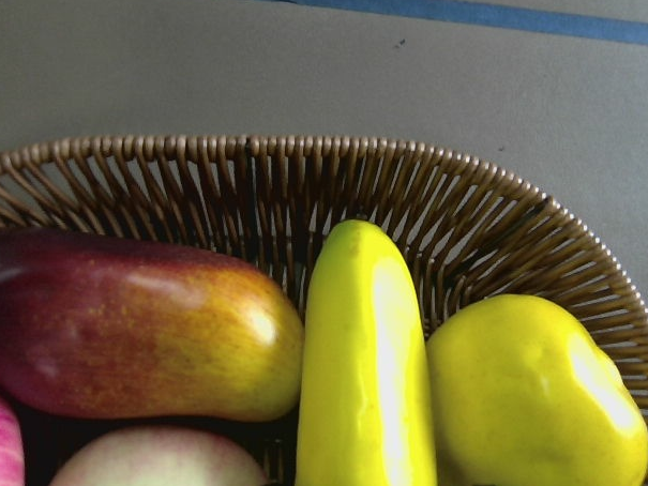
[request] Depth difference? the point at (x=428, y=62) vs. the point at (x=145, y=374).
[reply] 68 millimeters
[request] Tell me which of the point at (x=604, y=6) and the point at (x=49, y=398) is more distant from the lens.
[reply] The point at (x=604, y=6)
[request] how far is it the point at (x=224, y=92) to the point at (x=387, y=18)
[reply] 78 millimeters
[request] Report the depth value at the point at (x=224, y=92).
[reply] 211 millimeters
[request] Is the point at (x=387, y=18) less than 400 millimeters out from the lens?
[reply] Yes
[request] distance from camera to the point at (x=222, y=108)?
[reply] 211 millimeters
